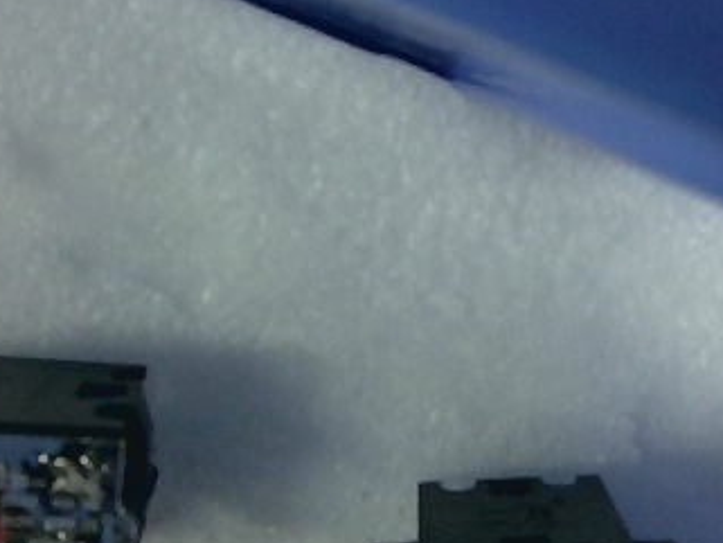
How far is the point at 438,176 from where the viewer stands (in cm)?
15.8

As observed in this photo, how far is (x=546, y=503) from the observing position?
155mm

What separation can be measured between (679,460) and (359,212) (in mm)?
68

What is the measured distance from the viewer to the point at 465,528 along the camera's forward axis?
0.15 meters

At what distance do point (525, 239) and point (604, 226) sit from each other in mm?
13

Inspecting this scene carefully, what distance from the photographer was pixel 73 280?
159 millimetres

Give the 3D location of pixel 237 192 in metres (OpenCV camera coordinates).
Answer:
(-0.018, -0.012, 0.157)

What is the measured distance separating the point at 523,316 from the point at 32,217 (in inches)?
2.97

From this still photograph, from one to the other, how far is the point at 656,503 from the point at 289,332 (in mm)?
68

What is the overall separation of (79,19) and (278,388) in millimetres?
62

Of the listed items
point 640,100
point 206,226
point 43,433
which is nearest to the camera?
point 640,100

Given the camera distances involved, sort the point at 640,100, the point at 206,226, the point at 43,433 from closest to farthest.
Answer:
the point at 640,100 → the point at 43,433 → the point at 206,226

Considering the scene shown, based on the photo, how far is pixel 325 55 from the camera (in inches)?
6.05

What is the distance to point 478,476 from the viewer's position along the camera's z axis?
0.17 meters

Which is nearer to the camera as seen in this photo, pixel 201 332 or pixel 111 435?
pixel 111 435

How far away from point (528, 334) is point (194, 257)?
5.3 cm

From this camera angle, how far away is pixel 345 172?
0.516ft

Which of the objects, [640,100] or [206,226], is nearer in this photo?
[640,100]

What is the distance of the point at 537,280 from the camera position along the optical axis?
16.3 centimetres

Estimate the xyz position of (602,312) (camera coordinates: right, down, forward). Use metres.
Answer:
(0.038, 0.006, 0.165)

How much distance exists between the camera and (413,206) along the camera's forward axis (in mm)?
159

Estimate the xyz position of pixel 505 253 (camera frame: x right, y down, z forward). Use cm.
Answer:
(2.2, -0.3, 16.2)

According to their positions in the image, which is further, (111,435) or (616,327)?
(616,327)
